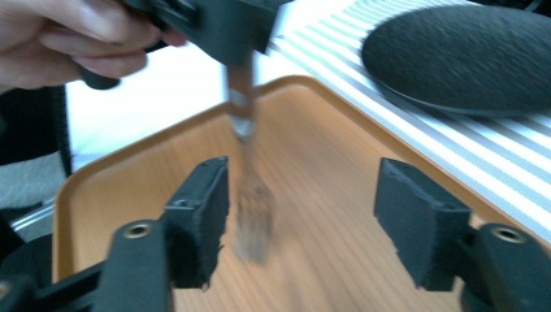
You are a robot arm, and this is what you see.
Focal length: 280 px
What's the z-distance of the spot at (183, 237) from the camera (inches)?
2.8 inches.
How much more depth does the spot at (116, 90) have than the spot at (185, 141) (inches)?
3.9 inches.
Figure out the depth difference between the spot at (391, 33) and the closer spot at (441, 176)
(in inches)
5.3 inches.
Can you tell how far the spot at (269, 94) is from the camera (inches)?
12.3 inches.
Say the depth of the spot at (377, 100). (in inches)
11.2 inches.
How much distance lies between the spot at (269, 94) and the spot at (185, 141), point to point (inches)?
4.1 inches.
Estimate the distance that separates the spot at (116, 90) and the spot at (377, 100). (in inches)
13.1 inches.
